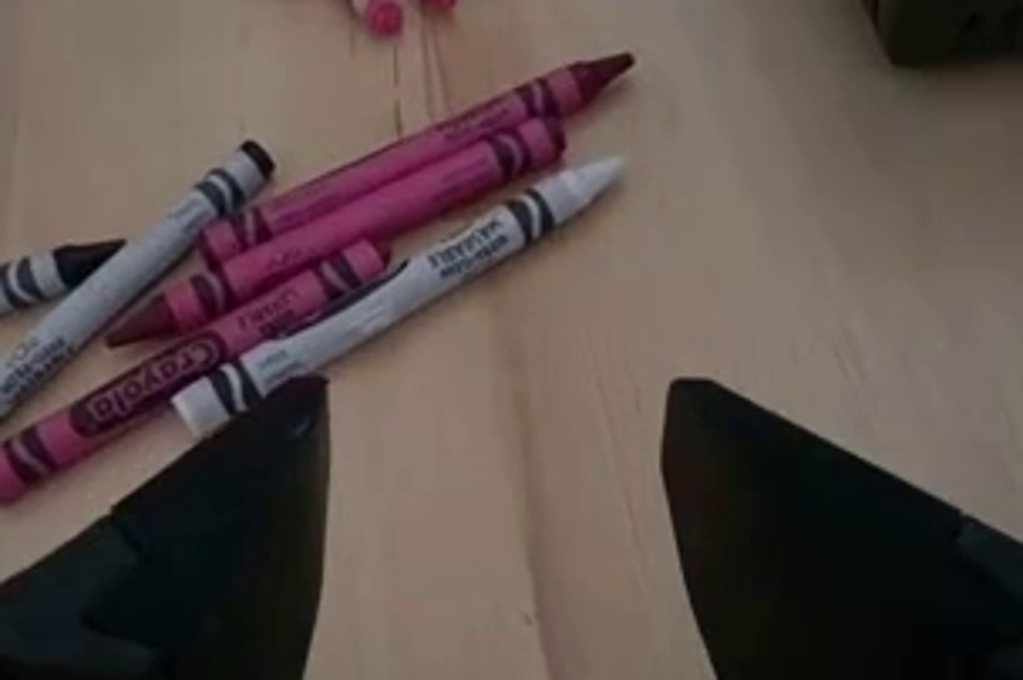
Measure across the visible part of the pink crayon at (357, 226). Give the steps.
Real size ~ 9.1 cm
Opposite edges: (113, 342), (560, 130)
Size in pixels = sqrt((560 - 113)**2 + (342 - 130)**2) = 495 px
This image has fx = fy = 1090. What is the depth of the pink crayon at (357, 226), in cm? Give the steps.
Depth = focal length * real size / size in pixels = 1090 * 9.1 / 495 = 20.0 cm
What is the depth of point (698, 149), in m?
0.206
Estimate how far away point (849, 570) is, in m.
0.071
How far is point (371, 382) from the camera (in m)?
0.189
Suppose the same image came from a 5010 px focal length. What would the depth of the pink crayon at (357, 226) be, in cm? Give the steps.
Depth = focal length * real size / size in pixels = 5010 * 9.1 / 495 = 92.1 cm
